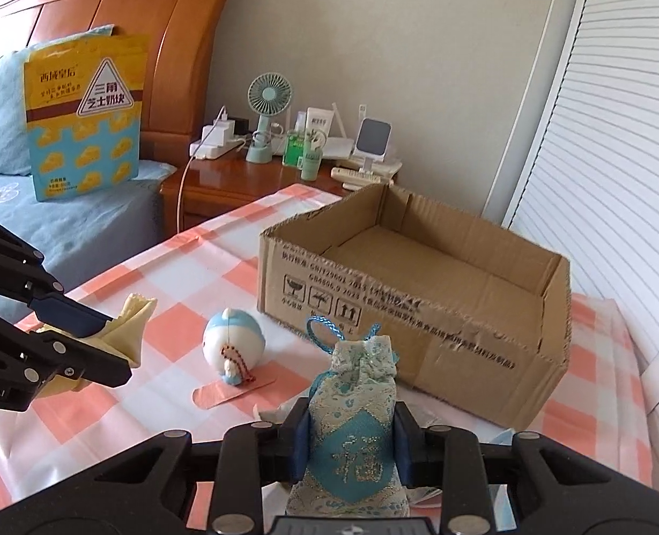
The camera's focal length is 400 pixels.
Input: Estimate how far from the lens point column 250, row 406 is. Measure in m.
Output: Its depth is about 0.260 metres.
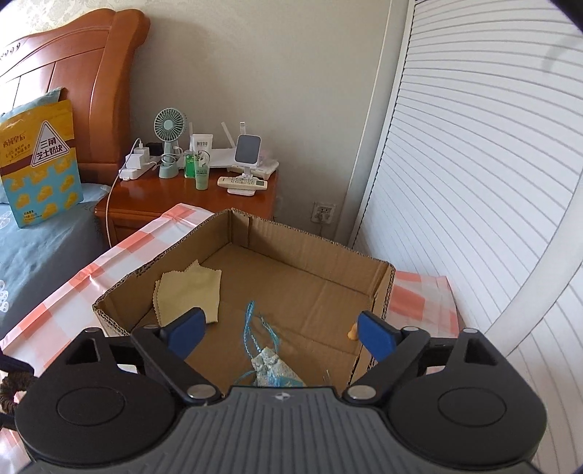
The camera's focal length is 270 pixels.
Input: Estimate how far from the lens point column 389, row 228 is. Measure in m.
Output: Its depth is about 0.730 metres.
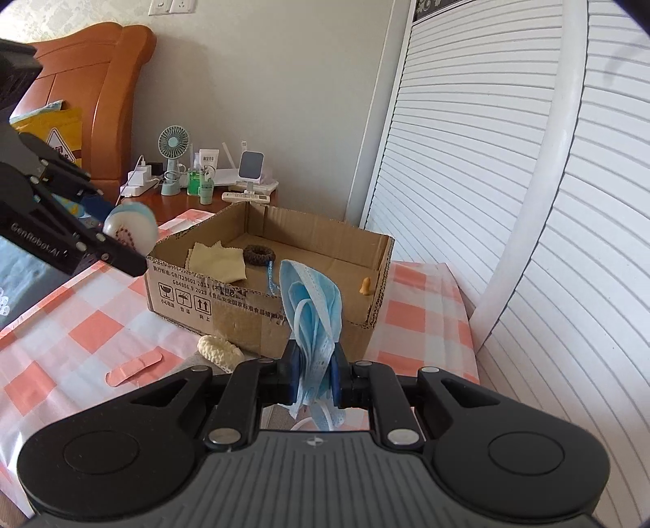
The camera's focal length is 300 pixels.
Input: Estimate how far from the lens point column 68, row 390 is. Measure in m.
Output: Its depth is about 0.200 metres.
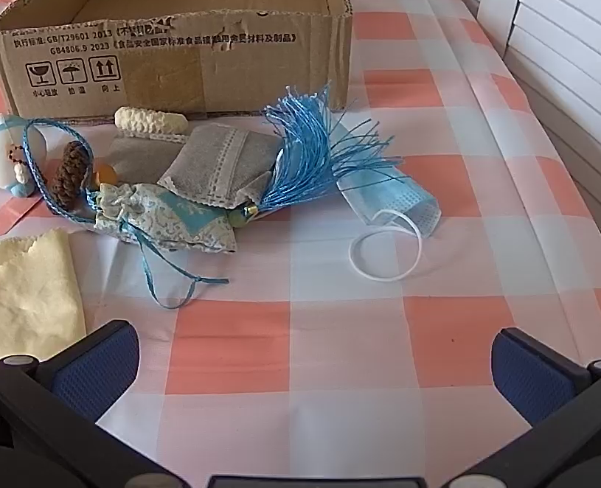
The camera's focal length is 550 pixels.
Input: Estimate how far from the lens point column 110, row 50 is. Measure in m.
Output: Its depth is about 0.320 metres.
